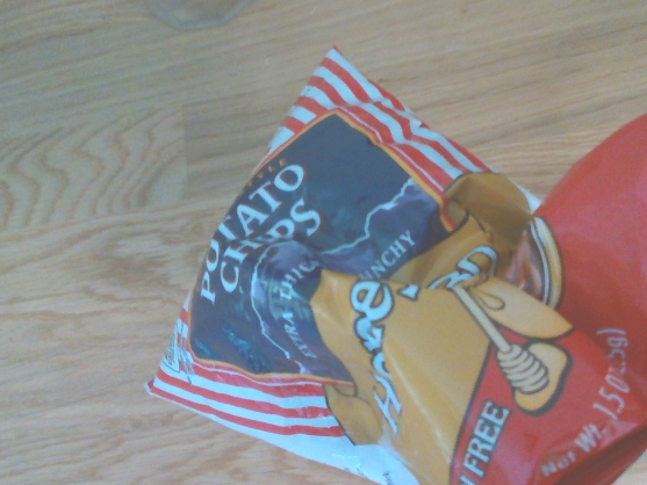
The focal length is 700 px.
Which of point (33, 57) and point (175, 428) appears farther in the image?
point (33, 57)

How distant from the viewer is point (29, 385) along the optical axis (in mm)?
350

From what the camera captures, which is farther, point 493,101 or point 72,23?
point 72,23

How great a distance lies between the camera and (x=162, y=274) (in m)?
0.347

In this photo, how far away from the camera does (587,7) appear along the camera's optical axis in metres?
0.333

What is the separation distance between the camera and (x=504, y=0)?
1.121 feet

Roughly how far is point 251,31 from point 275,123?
5.4 centimetres

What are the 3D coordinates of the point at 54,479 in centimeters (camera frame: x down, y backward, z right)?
(11.2, -34.0, -12.7)

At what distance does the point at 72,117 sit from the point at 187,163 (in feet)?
0.235

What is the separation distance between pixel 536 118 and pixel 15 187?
26.5cm

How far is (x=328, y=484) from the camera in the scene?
316 mm

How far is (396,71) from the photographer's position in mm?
346

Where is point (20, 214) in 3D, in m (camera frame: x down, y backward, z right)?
(-0.015, -0.370, -0.157)

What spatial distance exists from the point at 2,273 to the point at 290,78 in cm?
17.7

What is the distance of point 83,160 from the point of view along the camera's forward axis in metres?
0.369

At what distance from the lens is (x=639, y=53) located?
325mm

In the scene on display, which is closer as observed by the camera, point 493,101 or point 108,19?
point 493,101
